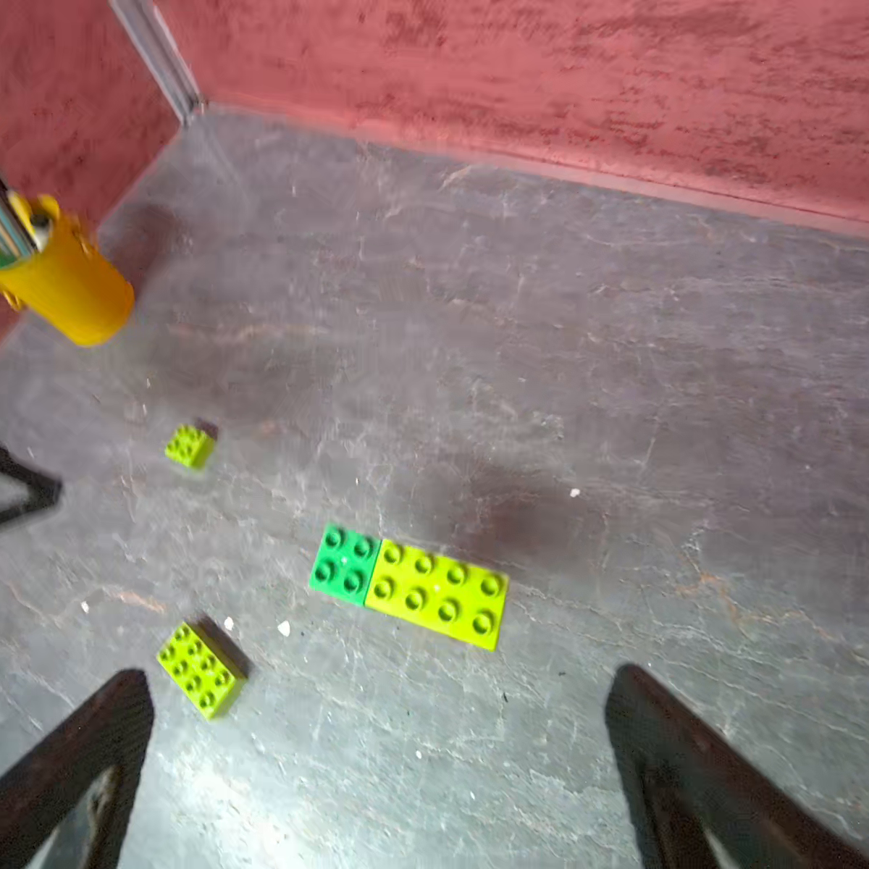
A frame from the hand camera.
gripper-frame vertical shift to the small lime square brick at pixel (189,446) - Down 5.0 inches.
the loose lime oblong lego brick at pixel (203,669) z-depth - 14.2 inches.
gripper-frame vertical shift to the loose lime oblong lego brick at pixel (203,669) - Down 8.8 inches.
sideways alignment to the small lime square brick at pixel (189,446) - Left 6.7 inches.
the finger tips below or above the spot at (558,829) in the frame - Above.
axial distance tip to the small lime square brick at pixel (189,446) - 12.9 inches.
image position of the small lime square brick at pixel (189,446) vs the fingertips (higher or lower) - Higher.
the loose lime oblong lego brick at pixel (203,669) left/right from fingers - Left 5.0 inches.
